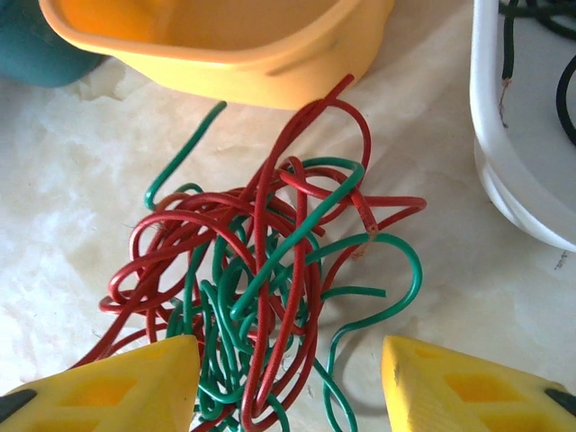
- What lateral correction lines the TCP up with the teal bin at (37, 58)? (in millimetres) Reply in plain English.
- The side-to-side move that centers the gripper on the teal bin at (37, 58) is 149 mm to the left.
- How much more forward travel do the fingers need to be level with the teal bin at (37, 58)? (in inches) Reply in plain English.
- The gripper's remaining advance to be level with the teal bin at (37, 58) is 6.3 in.
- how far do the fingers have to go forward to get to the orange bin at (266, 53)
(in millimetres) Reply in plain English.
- Looking down the gripper's axis, the fingertips are behind the orange bin at (266, 53) by 58 mm.
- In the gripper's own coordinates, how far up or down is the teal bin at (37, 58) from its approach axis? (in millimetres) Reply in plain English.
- The up/down move of the end effector in its own frame that lines it up with the teal bin at (37, 58) is 68 mm up.
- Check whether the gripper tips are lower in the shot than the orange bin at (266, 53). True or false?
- True.
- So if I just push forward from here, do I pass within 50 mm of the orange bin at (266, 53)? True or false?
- false
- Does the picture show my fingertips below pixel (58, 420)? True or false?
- False.
